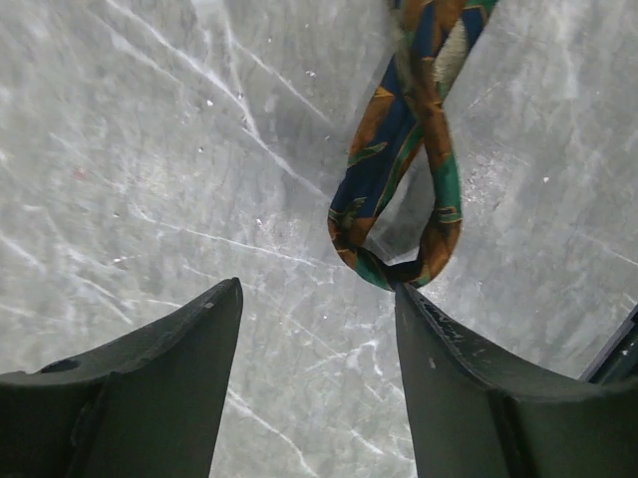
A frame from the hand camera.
Q: When you look at this photo, can you tell me which of the two, the spot at pixel [108, 346] or the spot at pixel [258, 35], is positioned farther away from the camera that took it? Tell me briefly.
A: That's the spot at pixel [258, 35].
Q: What depth does the camera see the spot at pixel [525, 125] at? Tell me briefly.
A: It's about 19.6 centimetres away.
Q: Quick one: depth of the spot at pixel [126, 31]? Tell me briefly.
A: I'd estimate 19.9 centimetres.
